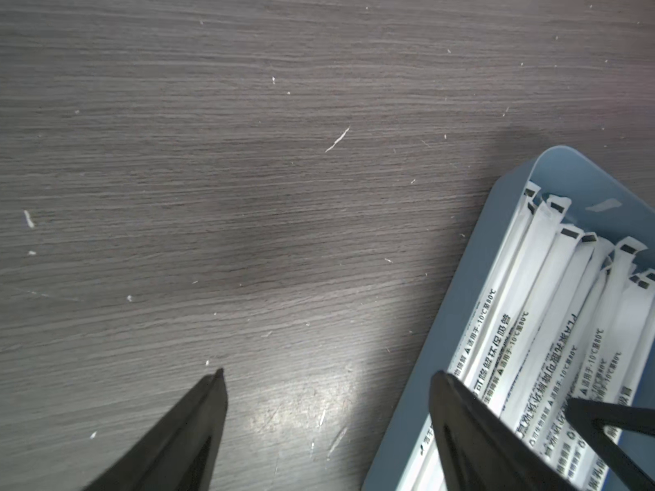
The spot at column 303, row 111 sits 7.2 in from the camera.
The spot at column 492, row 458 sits 2.4 in from the camera.
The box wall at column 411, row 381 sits 7.3 in from the camera.
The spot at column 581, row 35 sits 9.3 in from the camera.
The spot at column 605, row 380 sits 8.4 in from the camera.
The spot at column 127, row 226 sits 6.2 in from the camera.
